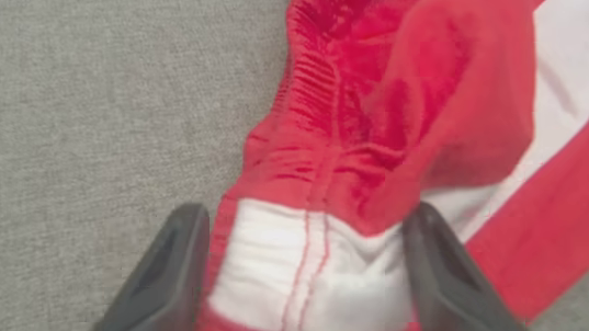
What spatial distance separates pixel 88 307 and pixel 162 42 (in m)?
0.095

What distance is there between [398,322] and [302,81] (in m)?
0.068

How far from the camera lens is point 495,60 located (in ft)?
0.355

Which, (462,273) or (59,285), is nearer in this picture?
(462,273)

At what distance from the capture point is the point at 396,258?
9.8 cm

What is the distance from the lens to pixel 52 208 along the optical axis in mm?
133

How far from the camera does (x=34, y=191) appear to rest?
0.446 ft

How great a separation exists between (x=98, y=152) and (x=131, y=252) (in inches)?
1.31

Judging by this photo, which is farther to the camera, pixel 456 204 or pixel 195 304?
pixel 456 204

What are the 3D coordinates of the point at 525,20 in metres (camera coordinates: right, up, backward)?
(0.059, 0.037, -0.134)

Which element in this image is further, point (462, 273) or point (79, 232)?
point (79, 232)

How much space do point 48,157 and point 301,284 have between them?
8.6cm

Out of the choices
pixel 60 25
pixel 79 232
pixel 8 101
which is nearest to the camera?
pixel 79 232

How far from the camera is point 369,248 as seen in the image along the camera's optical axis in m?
0.096

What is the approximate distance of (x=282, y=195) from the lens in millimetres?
102

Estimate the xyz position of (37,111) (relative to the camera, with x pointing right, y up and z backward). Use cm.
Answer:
(-7.2, 1.5, -15.4)

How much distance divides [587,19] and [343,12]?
0.265ft

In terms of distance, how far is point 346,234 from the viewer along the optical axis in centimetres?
9.7

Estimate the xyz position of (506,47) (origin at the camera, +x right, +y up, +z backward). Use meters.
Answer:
(0.046, 0.025, -0.114)

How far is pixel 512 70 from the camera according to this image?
0.374ft

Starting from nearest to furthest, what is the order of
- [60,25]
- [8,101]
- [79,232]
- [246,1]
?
[79,232]
[8,101]
[60,25]
[246,1]

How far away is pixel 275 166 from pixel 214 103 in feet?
0.199

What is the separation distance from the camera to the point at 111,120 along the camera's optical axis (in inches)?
6.08
